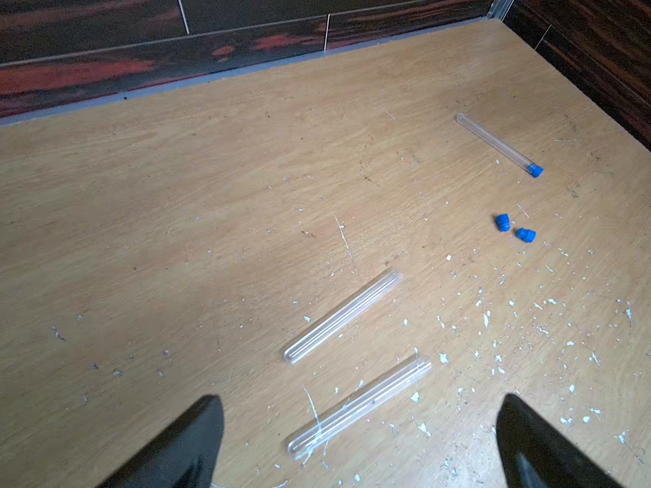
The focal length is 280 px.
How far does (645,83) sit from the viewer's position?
50.6cm

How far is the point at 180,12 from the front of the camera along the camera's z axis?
0.366 m

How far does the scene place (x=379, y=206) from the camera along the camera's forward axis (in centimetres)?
37.1

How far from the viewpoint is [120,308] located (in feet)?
0.936

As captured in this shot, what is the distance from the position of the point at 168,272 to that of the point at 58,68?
0.252 metres

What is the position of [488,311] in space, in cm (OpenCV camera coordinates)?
(19.6, 7.6, 32.1)

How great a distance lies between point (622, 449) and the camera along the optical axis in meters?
0.268

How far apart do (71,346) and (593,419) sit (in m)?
0.521

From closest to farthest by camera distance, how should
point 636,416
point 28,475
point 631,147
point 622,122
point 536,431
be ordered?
1. point 536,431
2. point 28,475
3. point 636,416
4. point 631,147
5. point 622,122

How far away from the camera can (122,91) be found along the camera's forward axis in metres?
0.402

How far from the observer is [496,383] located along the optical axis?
0.286m

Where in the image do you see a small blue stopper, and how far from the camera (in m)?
(535, 170), 0.429 m

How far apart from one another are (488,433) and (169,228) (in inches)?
15.17

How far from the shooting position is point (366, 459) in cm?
24.7

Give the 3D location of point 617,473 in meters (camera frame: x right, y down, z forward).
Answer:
(0.301, 0.222, 0.258)

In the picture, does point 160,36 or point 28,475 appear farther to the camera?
point 160,36

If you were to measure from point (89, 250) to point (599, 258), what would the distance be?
0.636 meters

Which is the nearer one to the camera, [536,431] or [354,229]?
[536,431]
